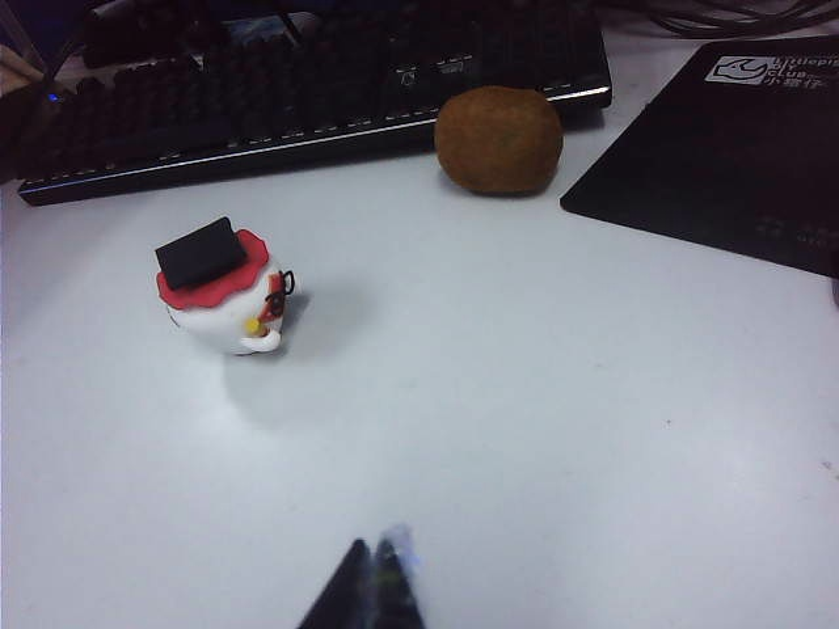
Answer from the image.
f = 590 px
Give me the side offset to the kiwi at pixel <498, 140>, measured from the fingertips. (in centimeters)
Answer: Right: 4.1 cm
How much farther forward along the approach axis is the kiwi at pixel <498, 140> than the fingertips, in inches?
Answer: Roughly 10.0 in
